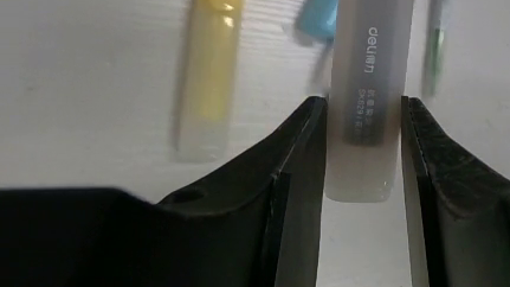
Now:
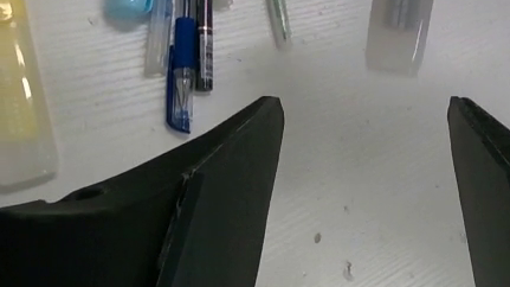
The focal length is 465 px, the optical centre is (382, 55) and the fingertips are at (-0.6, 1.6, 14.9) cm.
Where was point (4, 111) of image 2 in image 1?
[204, 91]
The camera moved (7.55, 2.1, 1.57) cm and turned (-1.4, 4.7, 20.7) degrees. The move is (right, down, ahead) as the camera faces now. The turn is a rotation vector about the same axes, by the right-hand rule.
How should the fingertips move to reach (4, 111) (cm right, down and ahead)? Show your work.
In image 1: (204, 91)
Lens distortion: small
Corrected for the turn = (204, 91) rotated by (1.4, -4.7, -20.7) degrees = (184, 150)
Disparity in x = 184 − 4 = 180 px
Pixels from centre = 184 − 382 = -198 px
Depth = (focal length × move right − pixels from centre × move ahead) ÷ disparity = (465 × 7.55 − (-198) × 1.57) ÷ 180 = (3510.75 − (-310.86)) ÷ 180 = 3821.61 ÷ 180 = 21.2 cm
Right of the camera ≈ -17.5 cm
Down from the camera ≈ 2.6 cm
Offset = (right, down, depth) − fingertips = (-17.5, 2.6, 21.2) − (-0.6, 1.6, 14.9) = (-16.9, 1.0, 6.3) cm
Between the fingers? no
